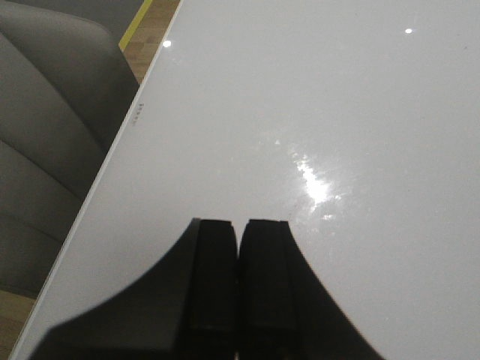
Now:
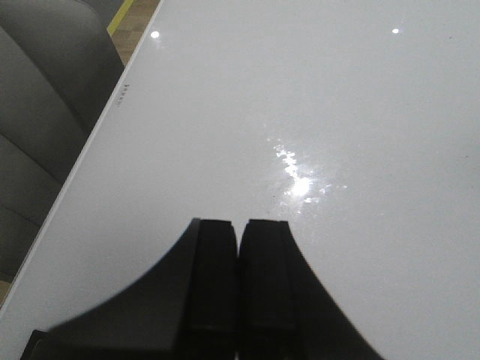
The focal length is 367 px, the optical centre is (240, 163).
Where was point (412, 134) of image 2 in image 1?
[431, 145]
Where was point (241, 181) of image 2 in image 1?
[258, 197]
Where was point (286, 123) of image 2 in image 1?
[300, 137]
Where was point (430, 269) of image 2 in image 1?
[456, 286]
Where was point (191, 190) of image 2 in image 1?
[208, 207]
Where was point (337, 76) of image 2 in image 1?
[351, 87]
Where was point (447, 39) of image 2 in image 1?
[463, 45]
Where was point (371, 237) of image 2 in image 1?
[393, 253]
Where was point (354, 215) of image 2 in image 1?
[374, 231]
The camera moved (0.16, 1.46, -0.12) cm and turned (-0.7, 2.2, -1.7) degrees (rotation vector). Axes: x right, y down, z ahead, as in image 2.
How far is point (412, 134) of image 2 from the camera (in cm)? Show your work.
Match in image 1: (431, 145)
Lens distortion: small
Corrected for the turn = (431, 145) rotated by (0.7, -2.2, 1.7) degrees = (414, 146)
Shift in y = 146 − 134 = 12 px
Pixels from centre = 146 − 163 = -17 px
Depth = (focal length × move down − pixels from centre × move ahead) / shift = (367 × 1.46 − (-17) × (-0.12)) / 12 = (535.82 − 2.04) / 12 = 533.78 / 12 = 44.5 cm
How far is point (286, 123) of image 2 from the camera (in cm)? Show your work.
Match in image 1: (300, 137)
Lens distortion: small
Corrected for the turn = (300, 137) rotated by (0.7, -2.2, 1.7) degrees = (286, 134)
Shift in y = 134 − 123 = 11 px
Pixels from centre = 134 − 163 = -29 px
Depth = (focal length × move down − pixels from centre × move ahead) / shift = (367 × 1.46 − (-29) × (-0.12)) / 11 = (535.82 − 3.48) / 11 = 532.34 / 11 = 48.4 cm
